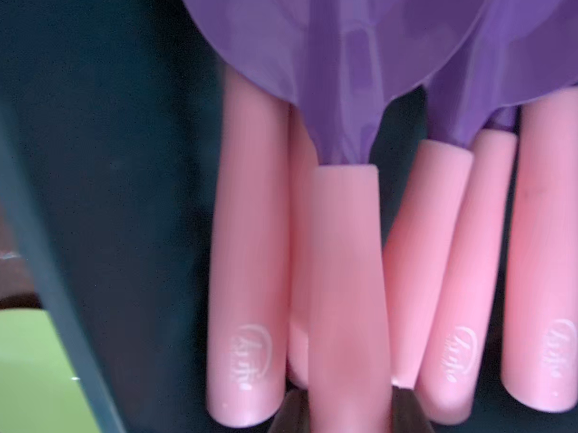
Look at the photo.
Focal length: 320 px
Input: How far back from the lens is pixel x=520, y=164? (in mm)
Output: Approx. 95 millimeters.
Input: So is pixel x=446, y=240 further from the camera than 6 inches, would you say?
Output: Nope.
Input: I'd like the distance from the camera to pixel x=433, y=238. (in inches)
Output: Approx. 3.6 inches.
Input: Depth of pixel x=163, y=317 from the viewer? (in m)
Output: Approx. 0.094 meters.
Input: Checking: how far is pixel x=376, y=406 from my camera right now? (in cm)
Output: Approx. 7.1 centimeters.
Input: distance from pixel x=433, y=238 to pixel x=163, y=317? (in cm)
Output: Approx. 7.9 centimeters.
